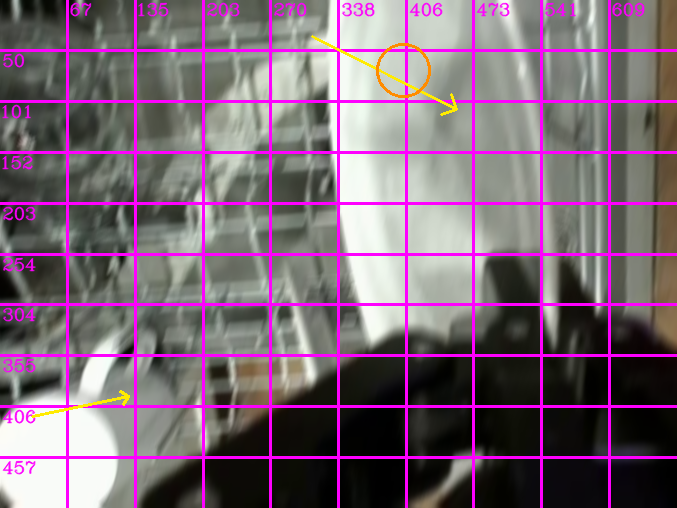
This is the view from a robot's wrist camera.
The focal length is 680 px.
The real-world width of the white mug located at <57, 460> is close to 76 millimetres.
